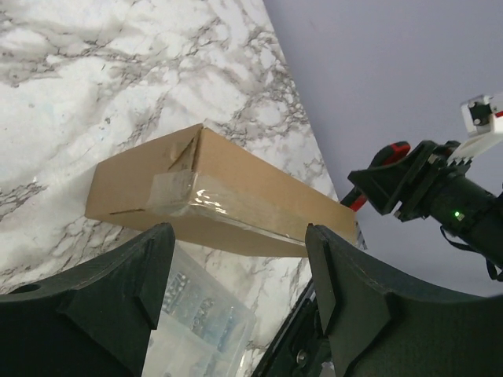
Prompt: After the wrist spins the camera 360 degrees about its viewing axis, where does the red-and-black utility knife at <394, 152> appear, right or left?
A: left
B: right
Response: B

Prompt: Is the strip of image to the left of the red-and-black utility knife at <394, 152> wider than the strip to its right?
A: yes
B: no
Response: A

